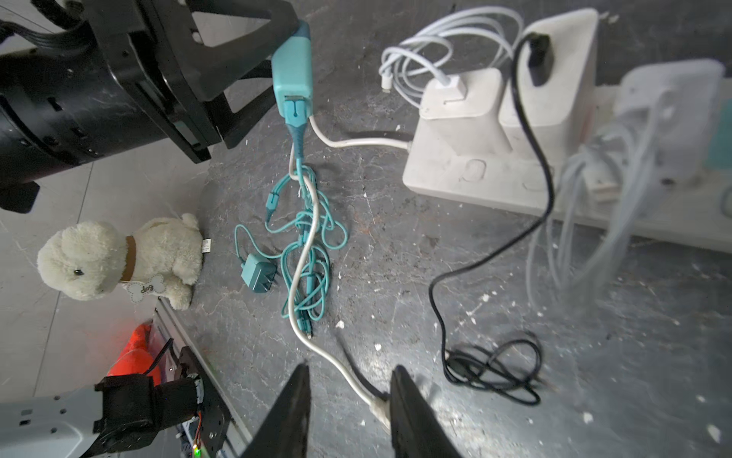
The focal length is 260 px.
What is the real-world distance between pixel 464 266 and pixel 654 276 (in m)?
0.108

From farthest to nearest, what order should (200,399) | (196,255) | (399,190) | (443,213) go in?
1. (196,255)
2. (200,399)
3. (399,190)
4. (443,213)

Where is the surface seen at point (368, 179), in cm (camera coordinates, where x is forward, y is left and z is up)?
(29.8, -1.9, 5.4)

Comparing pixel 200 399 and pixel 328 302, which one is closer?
pixel 328 302

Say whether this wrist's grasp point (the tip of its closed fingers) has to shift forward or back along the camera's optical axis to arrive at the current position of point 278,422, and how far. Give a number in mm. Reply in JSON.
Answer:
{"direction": "back", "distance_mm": 28}

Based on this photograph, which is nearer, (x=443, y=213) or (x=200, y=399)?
(x=443, y=213)

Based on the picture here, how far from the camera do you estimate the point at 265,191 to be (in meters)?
0.429

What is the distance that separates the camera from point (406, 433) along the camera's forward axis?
69 millimetres

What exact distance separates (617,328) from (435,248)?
0.408ft

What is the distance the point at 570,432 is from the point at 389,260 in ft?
0.558

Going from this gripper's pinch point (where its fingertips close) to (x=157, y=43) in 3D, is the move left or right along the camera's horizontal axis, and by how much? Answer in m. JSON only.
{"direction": "left", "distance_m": 0.097}

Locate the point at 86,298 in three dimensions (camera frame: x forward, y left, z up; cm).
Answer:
(41.7, 43.3, -10.5)

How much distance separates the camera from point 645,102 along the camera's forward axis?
10.7 centimetres

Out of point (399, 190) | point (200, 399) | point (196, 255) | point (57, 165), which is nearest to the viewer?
point (57, 165)

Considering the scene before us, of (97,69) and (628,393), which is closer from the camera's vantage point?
(97,69)

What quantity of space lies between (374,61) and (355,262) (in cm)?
23.4

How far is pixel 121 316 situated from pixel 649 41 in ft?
2.986

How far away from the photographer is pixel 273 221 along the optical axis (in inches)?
15.77

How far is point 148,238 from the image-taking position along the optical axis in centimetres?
46.9

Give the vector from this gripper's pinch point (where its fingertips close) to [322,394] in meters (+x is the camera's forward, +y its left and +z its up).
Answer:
(0.195, 0.034, -0.124)

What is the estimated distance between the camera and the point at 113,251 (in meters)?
0.411

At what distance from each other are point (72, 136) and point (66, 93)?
20mm

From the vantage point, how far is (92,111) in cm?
13.6

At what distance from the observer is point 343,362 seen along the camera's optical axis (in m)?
0.281

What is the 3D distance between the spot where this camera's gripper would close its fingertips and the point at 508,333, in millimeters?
154

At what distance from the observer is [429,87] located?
16.5cm

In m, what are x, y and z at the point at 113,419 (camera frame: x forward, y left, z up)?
(0.335, 0.313, -0.232)
